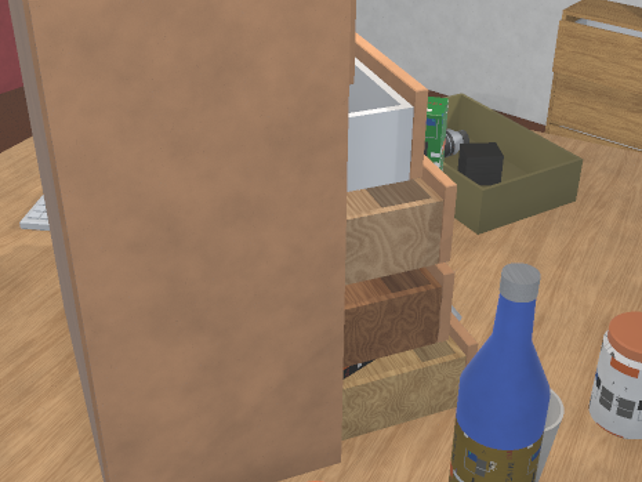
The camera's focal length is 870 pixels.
Query: What's the z-distance of the jar located at (x=635, y=374) from the camera (millimetres)? A rough figure will do.
Result: 886 mm
Query: If I drew a straight line from the block located at (x=481, y=163) to the jar located at (x=635, y=374), how long would it be (millimetres)? A rough figure will do.
Result: 566 mm
Query: What is the distance between the camera and the bottle located at (x=499, y=421) (millimetres)? A rough figure will do.
Result: 708 mm
